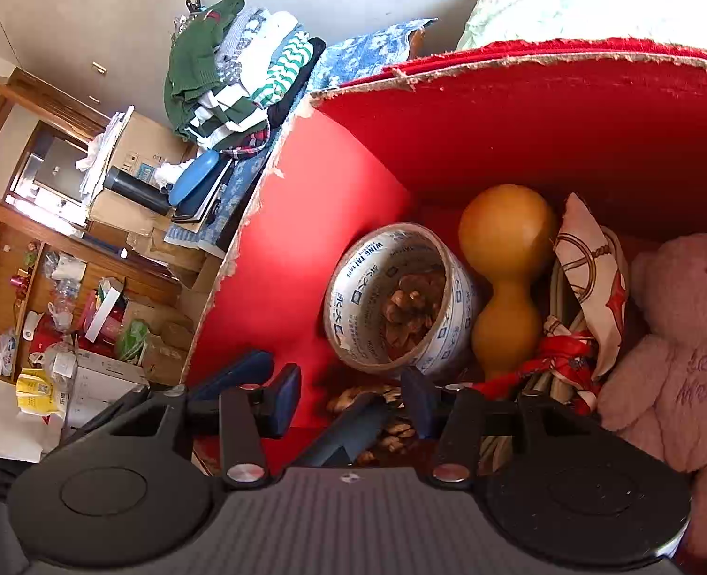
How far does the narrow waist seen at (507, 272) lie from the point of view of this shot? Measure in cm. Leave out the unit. 15.3
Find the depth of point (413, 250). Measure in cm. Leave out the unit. 19.6
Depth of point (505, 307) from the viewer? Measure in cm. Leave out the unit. 15.1
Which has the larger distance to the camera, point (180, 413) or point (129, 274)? point (129, 274)
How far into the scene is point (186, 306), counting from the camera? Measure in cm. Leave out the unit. 183.9
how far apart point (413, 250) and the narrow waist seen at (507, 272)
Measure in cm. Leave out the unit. 6.0
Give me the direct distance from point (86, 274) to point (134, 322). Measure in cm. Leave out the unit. 53.7
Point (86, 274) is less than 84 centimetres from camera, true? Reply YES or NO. NO
